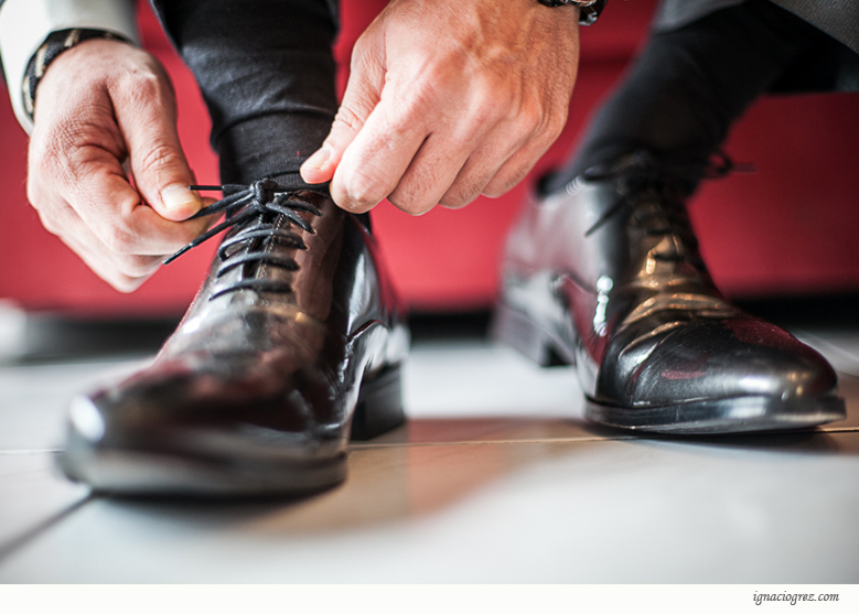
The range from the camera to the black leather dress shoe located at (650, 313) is 35.6 centimeters.
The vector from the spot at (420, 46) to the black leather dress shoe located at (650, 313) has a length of 17.5 centimeters.
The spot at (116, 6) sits 38.5 centimeters from the camera.
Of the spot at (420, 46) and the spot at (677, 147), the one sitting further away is the spot at (677, 147).
